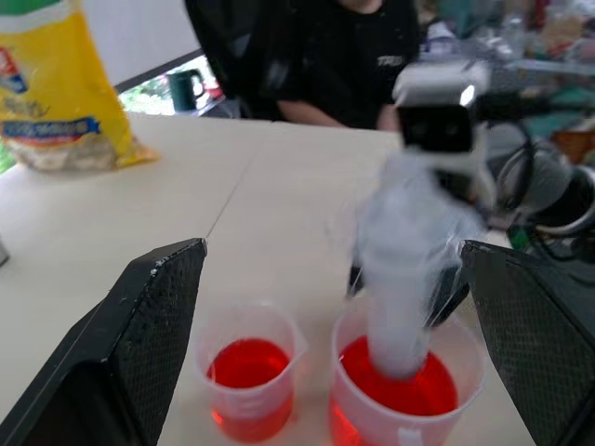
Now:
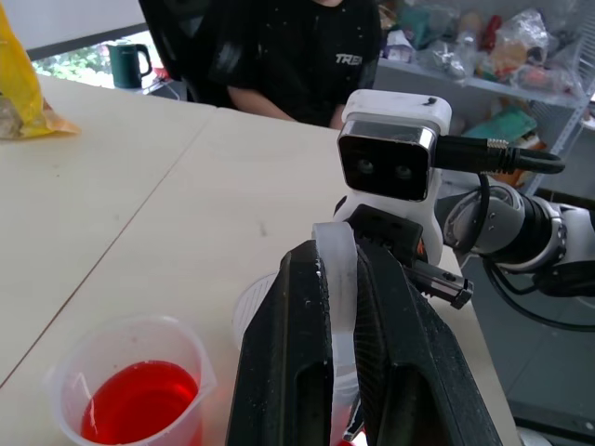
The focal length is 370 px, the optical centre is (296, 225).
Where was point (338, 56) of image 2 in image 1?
[380, 59]
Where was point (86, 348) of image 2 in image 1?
[205, 327]
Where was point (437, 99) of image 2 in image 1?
moved
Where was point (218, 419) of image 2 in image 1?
[305, 386]
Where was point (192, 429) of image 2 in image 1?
[289, 388]
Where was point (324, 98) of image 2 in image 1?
[370, 101]
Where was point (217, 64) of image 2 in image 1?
[266, 81]
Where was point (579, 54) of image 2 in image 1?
out of view
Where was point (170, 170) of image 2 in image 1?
[239, 183]
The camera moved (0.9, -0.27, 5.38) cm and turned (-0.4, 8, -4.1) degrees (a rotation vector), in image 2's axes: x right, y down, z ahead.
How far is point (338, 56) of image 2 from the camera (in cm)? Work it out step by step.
Same point in image 1: (380, 59)
Lens distortion: small
Corrected for the turn = (380, 59) rotated by (0.4, -8, 4.1) degrees = (339, 64)
Shift in y = 64 - 56 = 8 px, too small to triangulate
Depth ≈ 93.7 cm
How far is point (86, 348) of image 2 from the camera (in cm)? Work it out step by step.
Same point in image 1: (205, 327)
Lens distortion: small
Corrected for the turn = (205, 327) rotated by (0.4, -8, 4.1) degrees = (141, 320)
Shift in x = 141 - 86 = 55 px
Pixels from centre = 141 - 296 = -155 px
Depth = (focal length · move right - pixels from centre · move ahead) / shift = (370 · 0.9 - (-155) · 5.38) / 55 = (333 - (-833.9)) / 55 = 1166.9 / 55 = 21.2 cm
